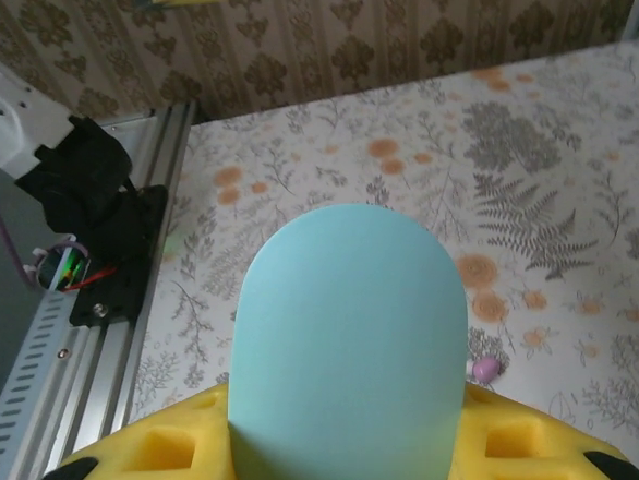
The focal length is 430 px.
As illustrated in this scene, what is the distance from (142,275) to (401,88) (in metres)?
0.44

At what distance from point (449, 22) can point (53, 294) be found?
653mm

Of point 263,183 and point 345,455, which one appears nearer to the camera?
point 345,455

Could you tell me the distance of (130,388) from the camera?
37.8 cm

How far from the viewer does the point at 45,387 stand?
15.38 inches

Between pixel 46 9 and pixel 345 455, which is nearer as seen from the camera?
pixel 345 455

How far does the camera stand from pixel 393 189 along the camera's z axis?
19.16 inches

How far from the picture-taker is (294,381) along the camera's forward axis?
0.07 meters

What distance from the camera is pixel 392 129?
56.5cm

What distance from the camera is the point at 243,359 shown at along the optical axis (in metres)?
0.07

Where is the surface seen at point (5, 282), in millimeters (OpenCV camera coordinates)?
(-361, 49, 498)

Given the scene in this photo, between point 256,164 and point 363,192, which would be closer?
point 363,192

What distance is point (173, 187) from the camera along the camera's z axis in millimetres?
564

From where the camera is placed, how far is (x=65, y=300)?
462mm

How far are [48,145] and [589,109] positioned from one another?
0.59m

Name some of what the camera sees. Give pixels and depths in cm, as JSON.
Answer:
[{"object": "tiny pink earbud", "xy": [485, 367], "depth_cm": 32.1}, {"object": "case", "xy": [350, 354], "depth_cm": 6.8}]

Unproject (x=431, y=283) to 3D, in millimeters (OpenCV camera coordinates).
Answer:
(18, 7, 69)

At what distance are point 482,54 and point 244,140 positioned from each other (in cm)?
41.3
